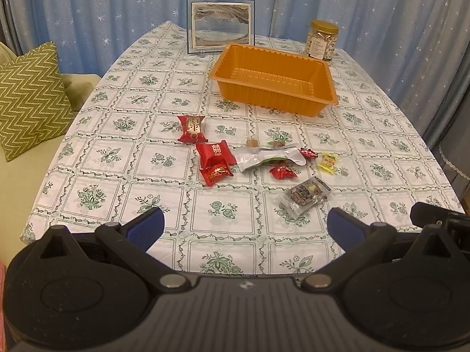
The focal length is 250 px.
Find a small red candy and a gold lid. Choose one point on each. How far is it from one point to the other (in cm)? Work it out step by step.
Small red candy: pixel (192, 134), depth ≈ 41.7 cm
Gold lid: pixel (322, 26), depth ≈ 69.1 cm
Offset across the image ≈ 49.0 cm
Depth offset = 69.1 - 41.7 = 27.4 cm
Straight-line distance = √(offset across the image² + depth offset²) = √(49.0² + 27.4²) = 56.1 cm
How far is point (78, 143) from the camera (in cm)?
38.8
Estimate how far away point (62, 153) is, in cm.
36.6
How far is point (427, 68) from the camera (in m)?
1.098
